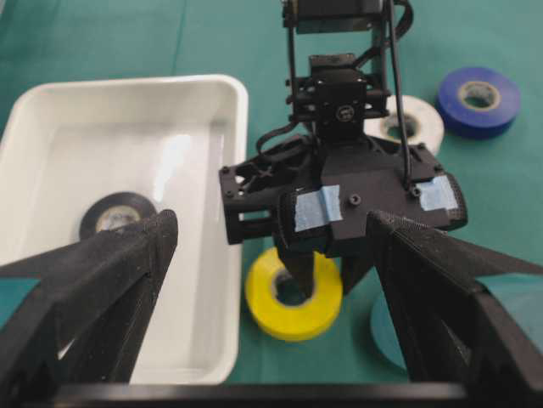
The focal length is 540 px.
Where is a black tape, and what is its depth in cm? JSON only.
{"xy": [117, 210], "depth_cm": 46.2}
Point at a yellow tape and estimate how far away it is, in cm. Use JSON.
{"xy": [291, 323], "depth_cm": 39.8}
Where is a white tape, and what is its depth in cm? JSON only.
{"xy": [422, 119], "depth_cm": 48.8}
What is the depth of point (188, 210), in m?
0.479
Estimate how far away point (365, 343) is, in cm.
40.5
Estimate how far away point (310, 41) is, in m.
0.583
